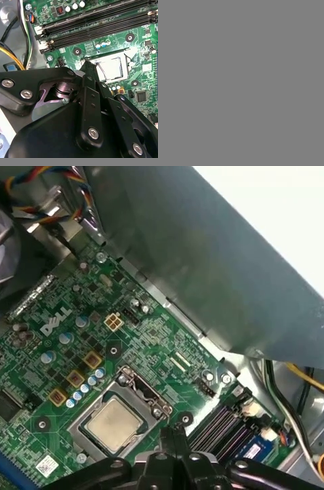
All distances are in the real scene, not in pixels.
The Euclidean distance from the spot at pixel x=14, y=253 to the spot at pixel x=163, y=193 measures 3 inches.
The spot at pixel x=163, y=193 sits 3 inches from the camera.
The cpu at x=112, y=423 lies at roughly 8 inches from the camera.
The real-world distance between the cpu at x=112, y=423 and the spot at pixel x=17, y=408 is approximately 3 inches.
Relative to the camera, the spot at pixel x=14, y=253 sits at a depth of 5 inches.
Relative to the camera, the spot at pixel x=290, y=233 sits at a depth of 3 inches.
